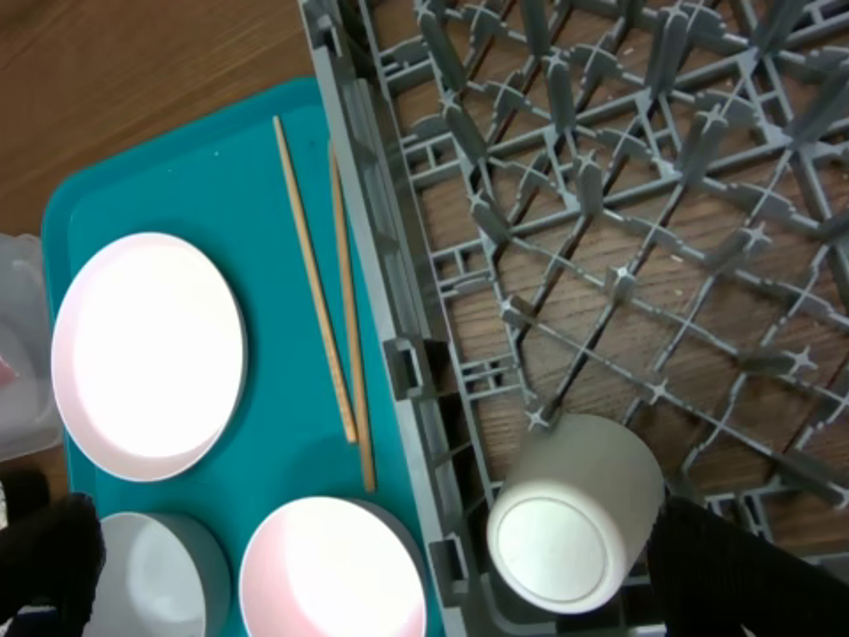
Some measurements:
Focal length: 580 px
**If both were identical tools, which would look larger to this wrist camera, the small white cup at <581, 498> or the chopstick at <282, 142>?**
the small white cup

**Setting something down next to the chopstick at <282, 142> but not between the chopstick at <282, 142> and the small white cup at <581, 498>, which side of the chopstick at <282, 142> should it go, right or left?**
left

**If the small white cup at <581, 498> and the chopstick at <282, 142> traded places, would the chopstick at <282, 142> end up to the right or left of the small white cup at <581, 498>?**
right

